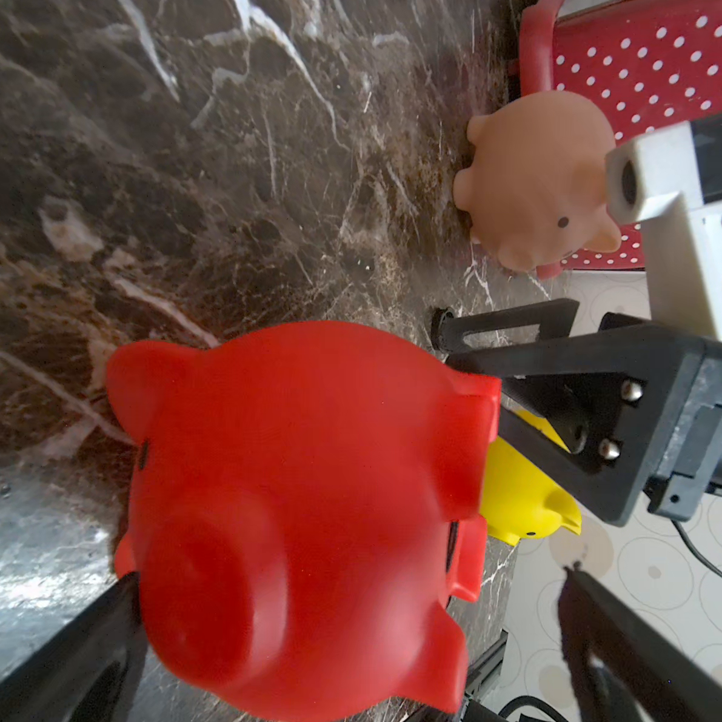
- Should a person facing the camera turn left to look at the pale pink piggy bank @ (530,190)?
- yes
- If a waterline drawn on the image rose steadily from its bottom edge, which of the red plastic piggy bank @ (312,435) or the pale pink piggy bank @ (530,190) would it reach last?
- the pale pink piggy bank
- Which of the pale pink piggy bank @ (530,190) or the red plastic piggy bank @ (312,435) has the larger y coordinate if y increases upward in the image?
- the pale pink piggy bank
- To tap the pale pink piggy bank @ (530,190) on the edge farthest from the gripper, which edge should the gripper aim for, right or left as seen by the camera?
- right
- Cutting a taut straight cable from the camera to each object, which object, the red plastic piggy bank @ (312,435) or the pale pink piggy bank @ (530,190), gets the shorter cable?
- the red plastic piggy bank
